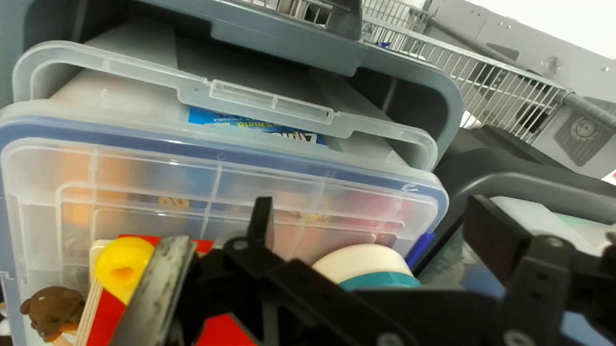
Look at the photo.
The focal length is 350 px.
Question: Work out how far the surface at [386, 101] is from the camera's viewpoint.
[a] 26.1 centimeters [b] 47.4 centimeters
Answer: b

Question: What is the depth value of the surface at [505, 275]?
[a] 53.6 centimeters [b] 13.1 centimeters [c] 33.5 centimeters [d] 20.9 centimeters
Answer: b

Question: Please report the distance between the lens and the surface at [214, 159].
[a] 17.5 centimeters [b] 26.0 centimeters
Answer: b

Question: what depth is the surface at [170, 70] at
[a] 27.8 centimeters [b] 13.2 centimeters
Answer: a

